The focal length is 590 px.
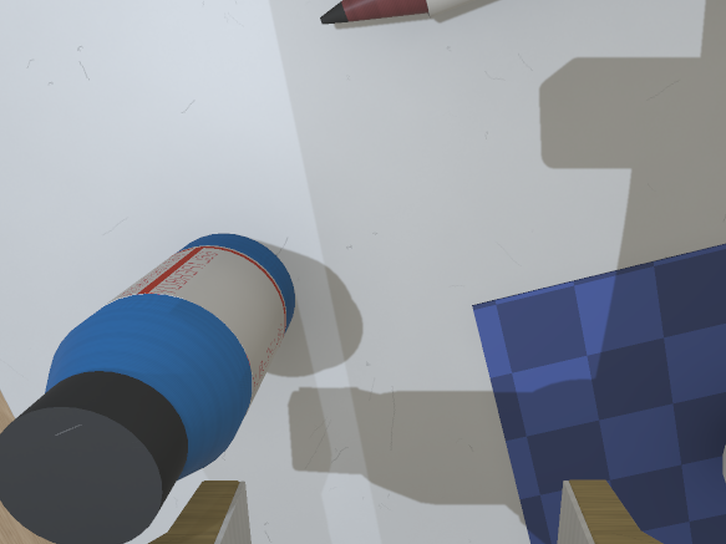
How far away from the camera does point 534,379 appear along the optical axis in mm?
198

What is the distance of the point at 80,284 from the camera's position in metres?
0.20

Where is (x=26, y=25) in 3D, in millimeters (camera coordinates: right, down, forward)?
(-95, -70, 177)

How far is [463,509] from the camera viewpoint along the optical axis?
21.7cm

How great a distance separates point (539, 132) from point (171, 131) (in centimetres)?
11.1

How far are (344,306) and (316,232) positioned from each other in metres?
0.03

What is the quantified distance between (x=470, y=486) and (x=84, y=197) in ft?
0.54

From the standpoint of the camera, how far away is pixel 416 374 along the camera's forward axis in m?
0.20

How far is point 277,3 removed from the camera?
0.17m

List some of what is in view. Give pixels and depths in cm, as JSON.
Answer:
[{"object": "bottle", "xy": [145, 393], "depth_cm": 11.3}]

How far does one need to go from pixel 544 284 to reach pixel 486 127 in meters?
0.05

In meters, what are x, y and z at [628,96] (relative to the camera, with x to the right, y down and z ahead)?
(0.078, -0.052, 0.169)

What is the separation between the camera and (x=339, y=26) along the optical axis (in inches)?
6.68

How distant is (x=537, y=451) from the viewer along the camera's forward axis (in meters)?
0.21

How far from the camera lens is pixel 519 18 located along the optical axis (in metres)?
0.17
